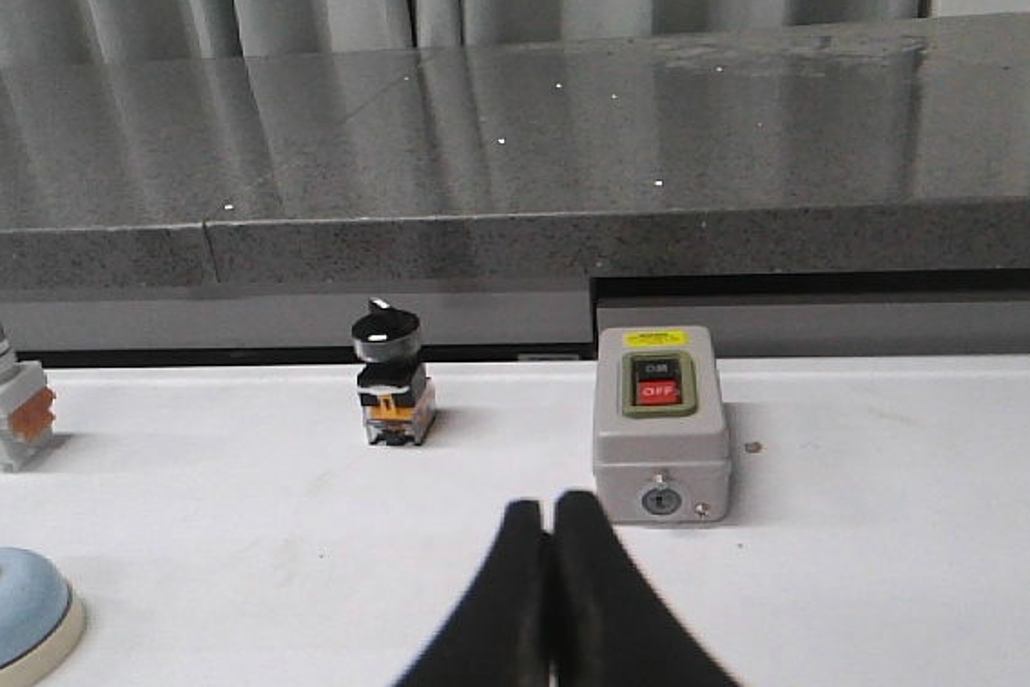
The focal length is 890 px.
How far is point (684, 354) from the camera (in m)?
0.425
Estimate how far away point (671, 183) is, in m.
0.526
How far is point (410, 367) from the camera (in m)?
0.456
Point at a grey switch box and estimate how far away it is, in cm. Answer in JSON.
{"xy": [660, 423], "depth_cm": 38.1}
